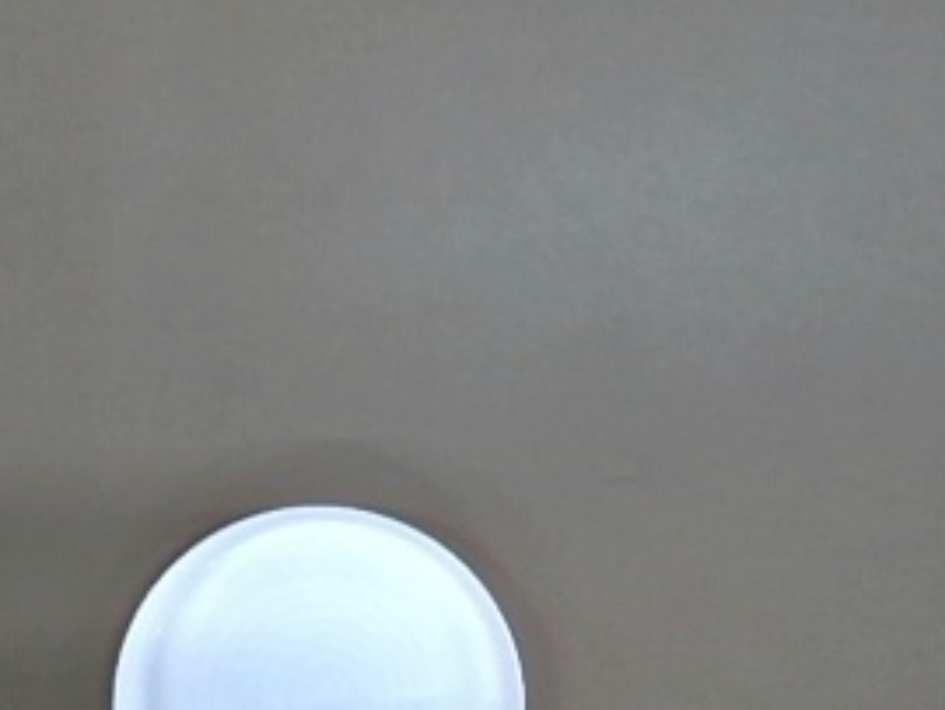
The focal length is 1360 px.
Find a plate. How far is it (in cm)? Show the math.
Pixel: (320, 655)
Edges: (117, 708), (523, 708)
Span in pixels = 523 - 117 = 406 px
Actual span: about 18.4 cm
Distance = focal length * actual span / span in pixels = 1360 * 18.4 / 406 = 61.6 cm
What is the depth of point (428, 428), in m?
0.62
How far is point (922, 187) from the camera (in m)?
0.62
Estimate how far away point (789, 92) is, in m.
0.61
